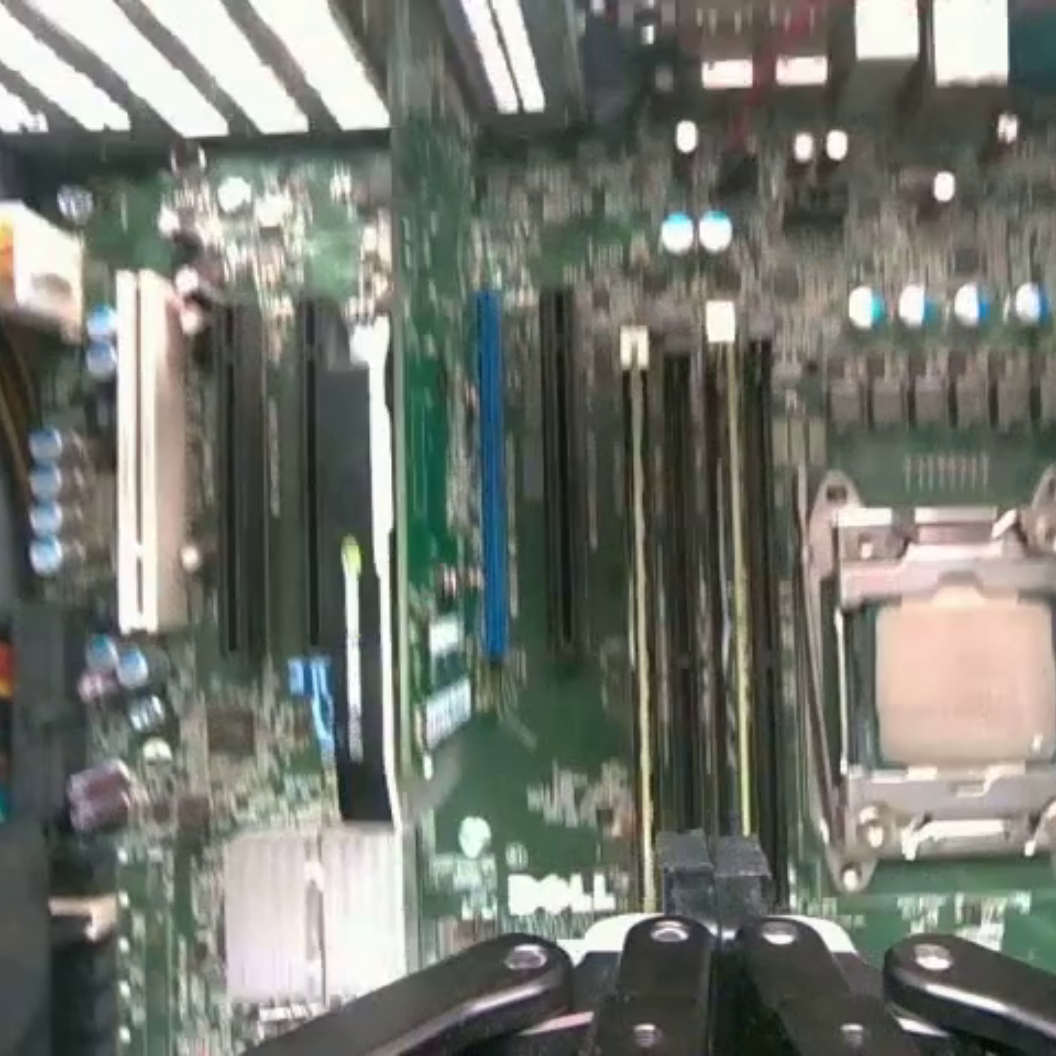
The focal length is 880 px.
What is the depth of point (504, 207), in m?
0.224
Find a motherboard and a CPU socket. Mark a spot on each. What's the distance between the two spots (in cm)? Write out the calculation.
Motherboard: pixel (799, 474), depth ≈ 21.6 cm
CPU socket: pixel (966, 724), depth ≈ 21.0 cm
Difference across the image ≈ 7.3 cm
Depth difference = 21.6 − 21.0 = 0.6 cm
Total distance = √(difference across the image² + depth difference²) = √(7.3² + 0.6²) = 7.3 cm
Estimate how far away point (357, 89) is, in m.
0.205
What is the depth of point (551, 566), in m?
0.217
